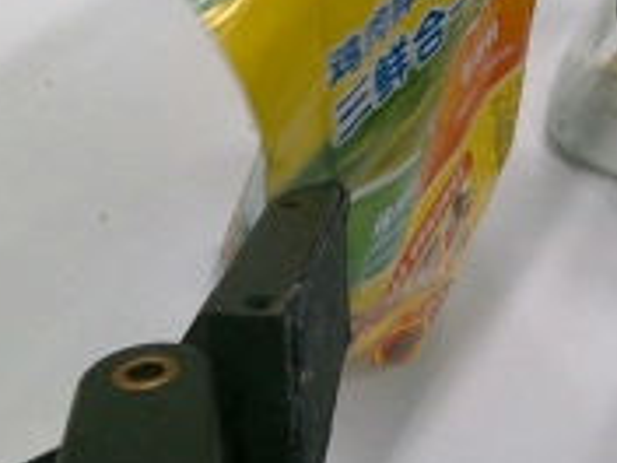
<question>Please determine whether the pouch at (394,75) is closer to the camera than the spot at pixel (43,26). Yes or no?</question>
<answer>yes</answer>
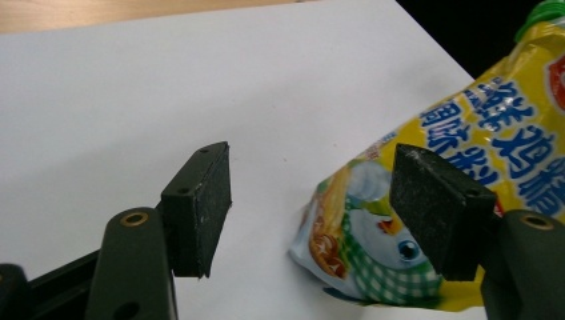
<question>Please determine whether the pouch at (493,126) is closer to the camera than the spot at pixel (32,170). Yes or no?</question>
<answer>yes</answer>
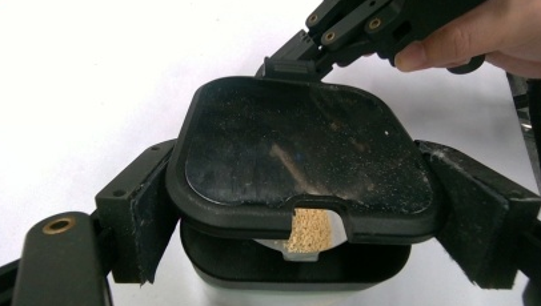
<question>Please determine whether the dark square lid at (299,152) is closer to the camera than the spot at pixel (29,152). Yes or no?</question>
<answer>yes</answer>
